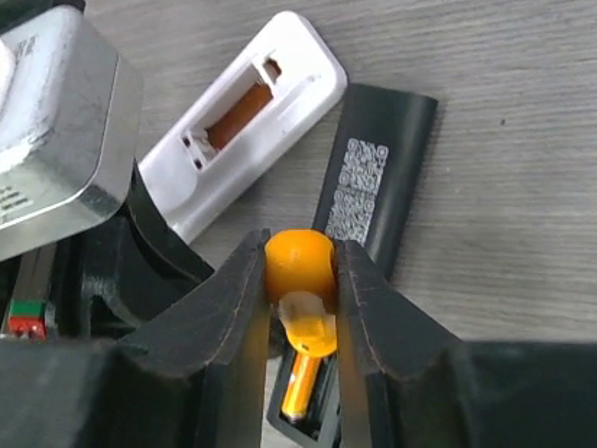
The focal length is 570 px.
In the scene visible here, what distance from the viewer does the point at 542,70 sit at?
0.198 metres

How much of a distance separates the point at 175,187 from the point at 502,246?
146 mm

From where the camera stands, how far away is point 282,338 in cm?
24.1

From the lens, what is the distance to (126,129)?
0.114 m

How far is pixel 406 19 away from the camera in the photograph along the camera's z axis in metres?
0.226

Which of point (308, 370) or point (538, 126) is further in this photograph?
point (308, 370)

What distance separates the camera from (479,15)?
210 millimetres

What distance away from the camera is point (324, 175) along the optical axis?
0.810 feet

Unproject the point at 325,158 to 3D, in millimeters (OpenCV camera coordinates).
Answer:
(12, -29, 247)

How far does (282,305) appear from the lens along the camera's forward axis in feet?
0.406

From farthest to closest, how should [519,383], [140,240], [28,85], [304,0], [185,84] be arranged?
[185,84] > [304,0] > [140,240] > [28,85] > [519,383]

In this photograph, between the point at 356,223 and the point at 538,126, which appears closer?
the point at 538,126

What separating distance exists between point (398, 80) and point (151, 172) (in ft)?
0.412

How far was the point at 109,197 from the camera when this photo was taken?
106mm

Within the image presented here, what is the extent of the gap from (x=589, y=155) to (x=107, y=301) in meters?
0.161

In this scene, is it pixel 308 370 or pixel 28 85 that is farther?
pixel 308 370

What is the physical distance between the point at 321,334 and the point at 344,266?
0.021 metres

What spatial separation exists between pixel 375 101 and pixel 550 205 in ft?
0.245

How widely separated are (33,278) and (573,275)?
167mm

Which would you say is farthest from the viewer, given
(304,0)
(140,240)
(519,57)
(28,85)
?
(304,0)

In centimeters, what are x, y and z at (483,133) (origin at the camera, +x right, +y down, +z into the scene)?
(7.0, -3.4, 21.0)

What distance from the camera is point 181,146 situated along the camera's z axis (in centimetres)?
26.4

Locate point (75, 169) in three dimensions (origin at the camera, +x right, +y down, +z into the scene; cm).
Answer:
(-3.9, -1.0, 9.9)
